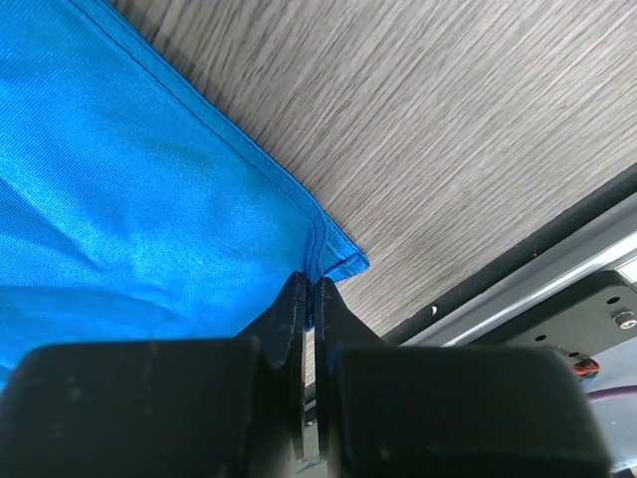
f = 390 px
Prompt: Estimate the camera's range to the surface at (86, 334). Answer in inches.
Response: 7.0 in

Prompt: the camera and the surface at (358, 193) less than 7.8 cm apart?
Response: no

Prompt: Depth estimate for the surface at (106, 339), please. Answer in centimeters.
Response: 18.0 cm

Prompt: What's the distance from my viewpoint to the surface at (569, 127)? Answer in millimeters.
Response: 130 mm

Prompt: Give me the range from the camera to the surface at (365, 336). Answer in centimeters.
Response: 8.8 cm

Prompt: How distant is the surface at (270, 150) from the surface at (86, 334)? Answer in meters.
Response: 0.127 m

